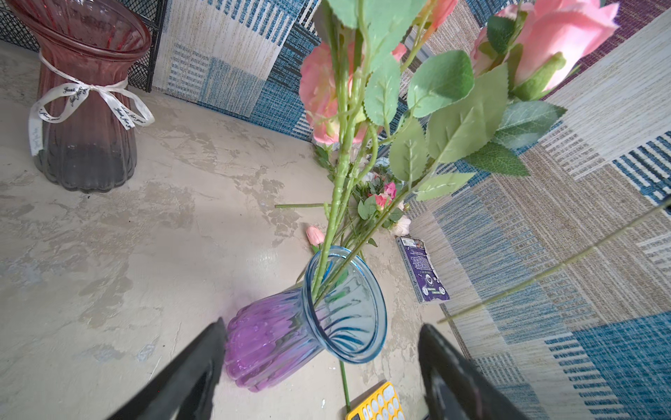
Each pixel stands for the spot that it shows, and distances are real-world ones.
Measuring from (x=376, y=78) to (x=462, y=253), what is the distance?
770mm

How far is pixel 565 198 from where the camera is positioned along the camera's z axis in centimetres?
57.9

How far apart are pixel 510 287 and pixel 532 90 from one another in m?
0.678

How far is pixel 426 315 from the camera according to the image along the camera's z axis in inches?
25.94

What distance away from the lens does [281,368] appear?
0.264 meters

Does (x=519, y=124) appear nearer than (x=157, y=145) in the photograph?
Yes

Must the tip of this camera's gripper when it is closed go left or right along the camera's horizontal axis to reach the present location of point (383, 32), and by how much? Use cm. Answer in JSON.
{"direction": "right", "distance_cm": 2.7}

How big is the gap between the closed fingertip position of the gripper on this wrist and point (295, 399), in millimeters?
343

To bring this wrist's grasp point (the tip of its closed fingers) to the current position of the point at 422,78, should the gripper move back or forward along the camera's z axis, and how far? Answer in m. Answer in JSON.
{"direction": "forward", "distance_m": 0.051}

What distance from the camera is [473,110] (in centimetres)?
17.0

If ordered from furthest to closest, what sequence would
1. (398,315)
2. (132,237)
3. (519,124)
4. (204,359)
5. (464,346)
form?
(464,346)
(398,315)
(132,237)
(519,124)
(204,359)

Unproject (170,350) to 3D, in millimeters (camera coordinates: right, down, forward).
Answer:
(-191, 174, 297)

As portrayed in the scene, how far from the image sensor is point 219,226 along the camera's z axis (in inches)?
16.68

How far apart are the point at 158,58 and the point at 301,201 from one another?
40.8 centimetres

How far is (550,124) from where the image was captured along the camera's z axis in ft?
0.618

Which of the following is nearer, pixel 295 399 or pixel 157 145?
pixel 295 399

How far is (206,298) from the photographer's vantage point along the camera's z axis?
0.351 meters

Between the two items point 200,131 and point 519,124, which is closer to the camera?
point 519,124

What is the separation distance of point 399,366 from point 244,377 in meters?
0.358

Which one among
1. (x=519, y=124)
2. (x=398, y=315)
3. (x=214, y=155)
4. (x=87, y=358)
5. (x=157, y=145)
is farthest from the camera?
(x=398, y=315)

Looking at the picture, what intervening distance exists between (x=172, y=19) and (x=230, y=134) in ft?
0.718

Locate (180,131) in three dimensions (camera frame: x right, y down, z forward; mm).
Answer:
(-291, -137, 481)

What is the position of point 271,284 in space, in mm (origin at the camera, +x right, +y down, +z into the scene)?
(-93, 137, 425)

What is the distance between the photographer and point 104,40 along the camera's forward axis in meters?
0.256

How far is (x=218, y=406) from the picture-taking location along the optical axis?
29.5cm

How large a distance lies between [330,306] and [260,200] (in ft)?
1.047

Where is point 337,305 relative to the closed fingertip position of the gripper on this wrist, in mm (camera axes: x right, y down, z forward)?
(16, 52, 158)
